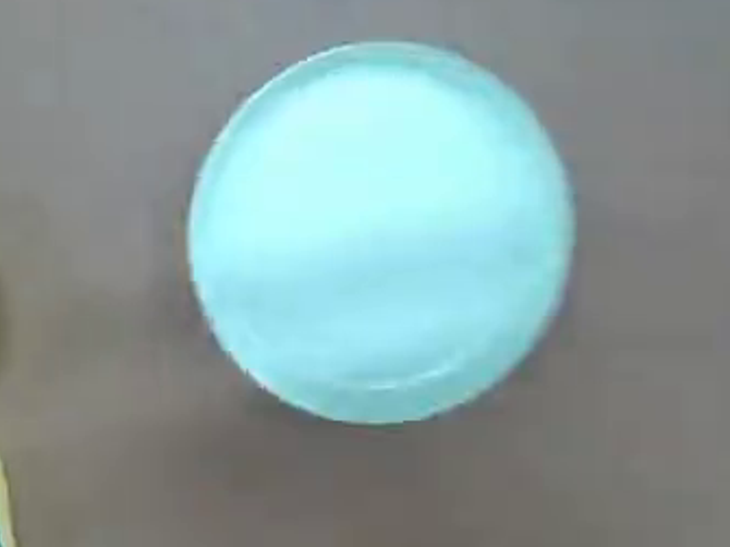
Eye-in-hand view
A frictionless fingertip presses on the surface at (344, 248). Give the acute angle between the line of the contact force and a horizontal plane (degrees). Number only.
89
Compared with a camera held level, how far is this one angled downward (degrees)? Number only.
80
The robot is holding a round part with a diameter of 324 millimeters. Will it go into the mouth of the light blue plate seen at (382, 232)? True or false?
false
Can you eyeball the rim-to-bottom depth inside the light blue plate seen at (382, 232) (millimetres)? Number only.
16
